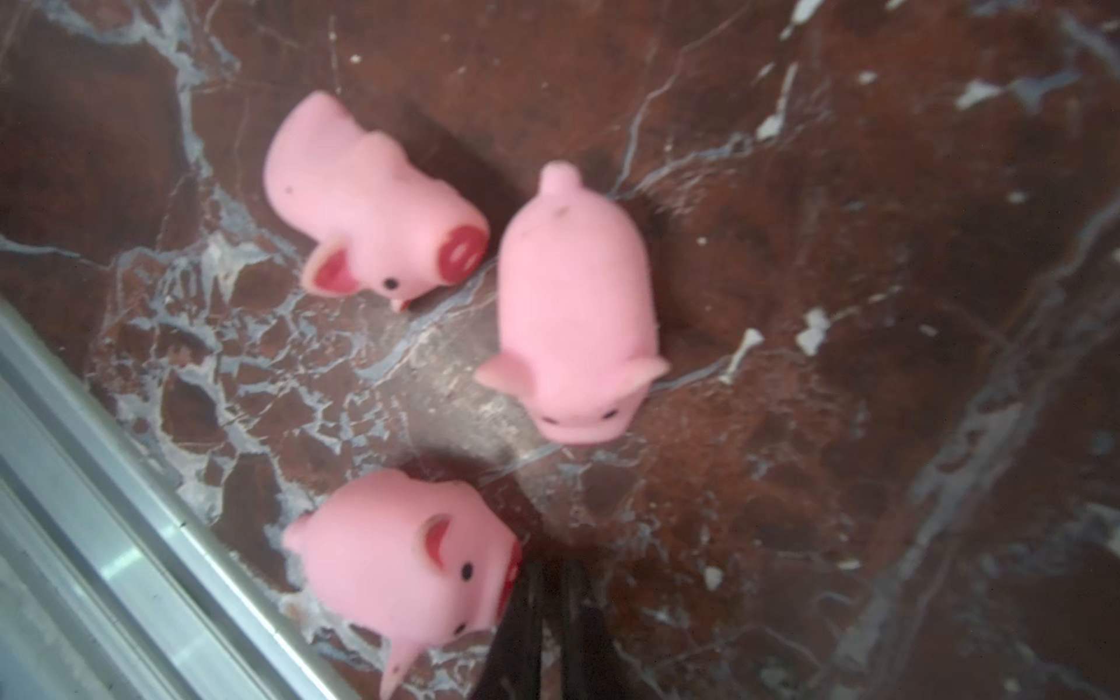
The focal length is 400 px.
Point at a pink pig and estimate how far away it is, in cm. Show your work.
Position in the image: (402, 237)
Endpoints: (304, 286), (408, 160)
Size in pixels = √((408 − 304)² + (286 − 160)²) = 163 px
True size ≈ 2.9 cm
Distance from the camera = focal length × true size ÷ size in pixels = 400 × 2.9 ÷ 163 = 7.1 cm
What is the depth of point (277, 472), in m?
0.115
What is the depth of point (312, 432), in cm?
11.1
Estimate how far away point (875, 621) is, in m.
0.083
